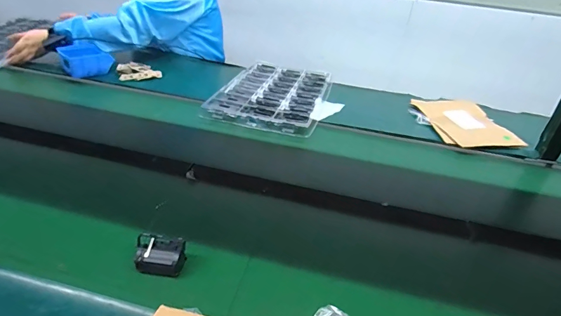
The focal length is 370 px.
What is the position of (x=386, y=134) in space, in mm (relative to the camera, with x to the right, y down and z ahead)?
(273, -60, 951)

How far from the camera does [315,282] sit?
56.0cm

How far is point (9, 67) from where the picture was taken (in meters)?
0.975

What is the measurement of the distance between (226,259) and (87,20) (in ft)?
2.815

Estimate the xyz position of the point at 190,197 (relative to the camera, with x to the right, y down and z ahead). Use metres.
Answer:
(-0.183, 0.079, 0.743)

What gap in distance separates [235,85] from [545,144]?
81.3 centimetres

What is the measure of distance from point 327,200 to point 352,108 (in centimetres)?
44.0

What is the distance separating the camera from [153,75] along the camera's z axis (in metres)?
1.077

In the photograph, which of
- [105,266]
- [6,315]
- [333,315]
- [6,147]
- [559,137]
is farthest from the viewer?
[559,137]

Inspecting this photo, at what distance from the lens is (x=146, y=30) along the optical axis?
44.96 inches

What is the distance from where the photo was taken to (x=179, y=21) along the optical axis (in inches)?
47.50

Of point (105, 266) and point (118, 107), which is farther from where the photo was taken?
point (118, 107)

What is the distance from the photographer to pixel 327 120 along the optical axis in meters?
1.003

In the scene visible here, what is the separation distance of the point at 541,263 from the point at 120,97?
3.456ft

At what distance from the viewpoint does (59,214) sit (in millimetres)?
639

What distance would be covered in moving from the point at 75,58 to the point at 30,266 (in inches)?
25.45

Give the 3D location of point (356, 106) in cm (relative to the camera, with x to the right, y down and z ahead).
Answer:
(22.3, -15.1, 107.3)

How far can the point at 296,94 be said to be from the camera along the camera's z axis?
3.590ft

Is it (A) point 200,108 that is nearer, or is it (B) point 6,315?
(B) point 6,315

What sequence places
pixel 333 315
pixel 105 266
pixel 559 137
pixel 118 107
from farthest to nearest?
pixel 118 107 > pixel 559 137 > pixel 105 266 > pixel 333 315

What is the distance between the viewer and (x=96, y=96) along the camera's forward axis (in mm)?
1045

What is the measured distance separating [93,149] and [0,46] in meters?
0.543
